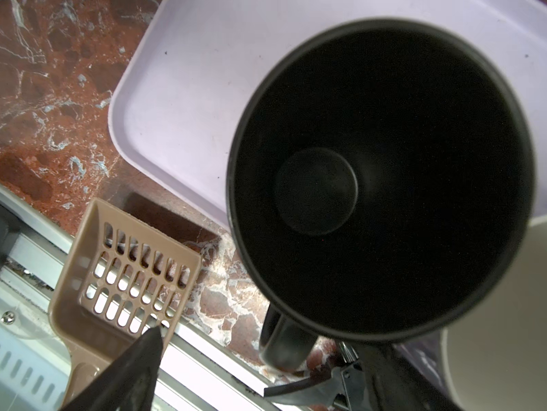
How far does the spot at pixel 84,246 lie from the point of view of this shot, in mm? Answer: 158 mm
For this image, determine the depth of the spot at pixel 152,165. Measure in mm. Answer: 167 mm
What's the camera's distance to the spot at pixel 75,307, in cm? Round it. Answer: 17 cm
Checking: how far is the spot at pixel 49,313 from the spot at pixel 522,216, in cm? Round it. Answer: 25 cm
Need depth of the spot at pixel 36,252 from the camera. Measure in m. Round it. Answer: 0.17 m
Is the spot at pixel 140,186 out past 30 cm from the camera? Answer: no
